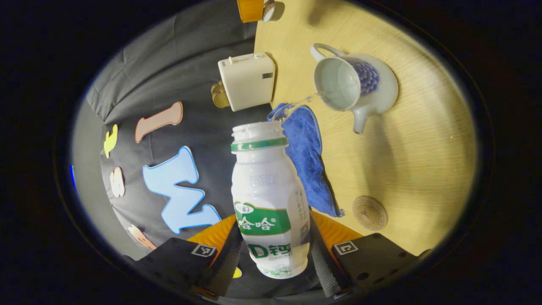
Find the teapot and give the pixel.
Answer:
(381, 84)

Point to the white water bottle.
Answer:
[269, 199]

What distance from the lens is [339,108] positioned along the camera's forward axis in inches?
3.80

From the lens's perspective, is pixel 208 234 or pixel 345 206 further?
pixel 345 206

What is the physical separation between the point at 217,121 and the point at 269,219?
1.331ft

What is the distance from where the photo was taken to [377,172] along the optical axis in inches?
6.46

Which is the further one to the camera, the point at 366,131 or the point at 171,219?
the point at 171,219

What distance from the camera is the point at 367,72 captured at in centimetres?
5.7

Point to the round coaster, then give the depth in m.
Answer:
(370, 212), 0.192 m

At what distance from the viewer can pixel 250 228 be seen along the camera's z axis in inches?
3.30

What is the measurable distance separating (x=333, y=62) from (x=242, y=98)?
0.329 metres

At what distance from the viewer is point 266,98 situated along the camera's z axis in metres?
0.405

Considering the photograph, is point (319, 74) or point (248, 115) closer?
point (319, 74)

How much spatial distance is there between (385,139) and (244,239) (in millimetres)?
210

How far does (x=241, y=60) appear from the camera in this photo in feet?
0.840

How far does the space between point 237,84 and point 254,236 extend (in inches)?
14.08

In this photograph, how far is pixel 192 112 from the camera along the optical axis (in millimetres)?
385

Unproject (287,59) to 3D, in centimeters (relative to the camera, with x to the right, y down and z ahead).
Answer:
(3.8, -24.1, 23.0)

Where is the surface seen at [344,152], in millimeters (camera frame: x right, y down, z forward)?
(142, -4, 229)

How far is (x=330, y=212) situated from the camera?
33.3 centimetres
